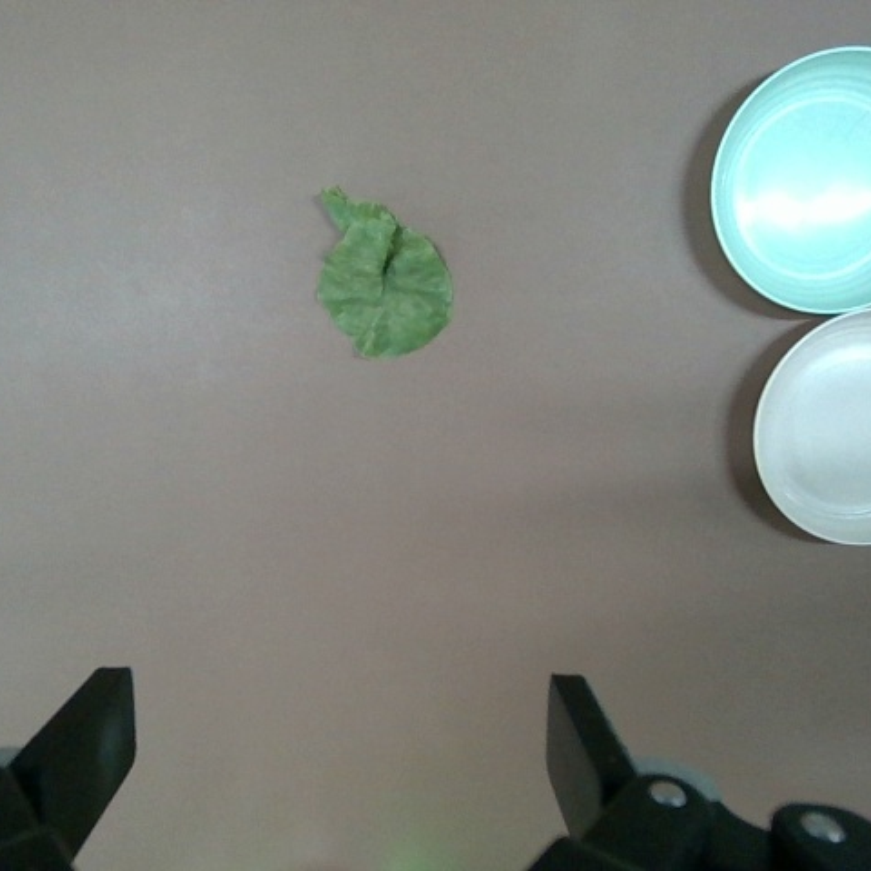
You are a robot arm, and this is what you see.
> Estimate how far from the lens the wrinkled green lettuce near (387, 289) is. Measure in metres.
0.581
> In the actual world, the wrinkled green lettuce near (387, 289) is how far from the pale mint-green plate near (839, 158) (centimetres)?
37.5
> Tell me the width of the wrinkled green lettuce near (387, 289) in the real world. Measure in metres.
0.103
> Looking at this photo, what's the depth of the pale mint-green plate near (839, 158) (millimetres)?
556
